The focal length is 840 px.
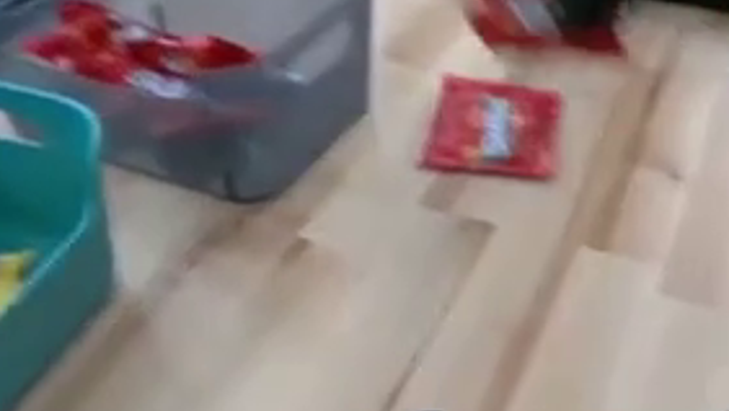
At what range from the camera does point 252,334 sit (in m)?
0.375

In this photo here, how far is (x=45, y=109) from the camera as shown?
0.387 meters

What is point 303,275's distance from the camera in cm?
40.3

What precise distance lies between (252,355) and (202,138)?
4.66 inches

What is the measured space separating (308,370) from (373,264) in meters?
0.069

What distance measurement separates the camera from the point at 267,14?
574 millimetres

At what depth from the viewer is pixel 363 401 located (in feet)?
1.116

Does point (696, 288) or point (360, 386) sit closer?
point (360, 386)

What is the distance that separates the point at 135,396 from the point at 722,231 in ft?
0.929

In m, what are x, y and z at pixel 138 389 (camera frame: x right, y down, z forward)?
(-0.091, 0.076, 0.357)

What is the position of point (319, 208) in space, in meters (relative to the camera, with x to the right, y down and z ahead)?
(-0.021, 0.002, 0.441)

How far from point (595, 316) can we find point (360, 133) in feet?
0.614

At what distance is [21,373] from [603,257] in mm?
256

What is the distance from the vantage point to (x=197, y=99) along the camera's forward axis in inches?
16.24

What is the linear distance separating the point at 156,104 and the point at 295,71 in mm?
67

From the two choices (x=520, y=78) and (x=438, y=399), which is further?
(x=520, y=78)

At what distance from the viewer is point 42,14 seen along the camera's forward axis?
531 millimetres

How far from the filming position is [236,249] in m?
0.420

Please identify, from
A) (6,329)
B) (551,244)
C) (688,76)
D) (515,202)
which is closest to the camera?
(6,329)

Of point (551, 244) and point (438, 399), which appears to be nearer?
point (438, 399)

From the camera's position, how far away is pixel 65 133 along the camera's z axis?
38.7 cm

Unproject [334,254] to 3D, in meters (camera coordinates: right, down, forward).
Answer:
(-0.013, 0.024, 0.413)

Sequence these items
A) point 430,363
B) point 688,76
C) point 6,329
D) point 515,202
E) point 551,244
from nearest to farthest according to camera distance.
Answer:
point 6,329 → point 430,363 → point 551,244 → point 515,202 → point 688,76
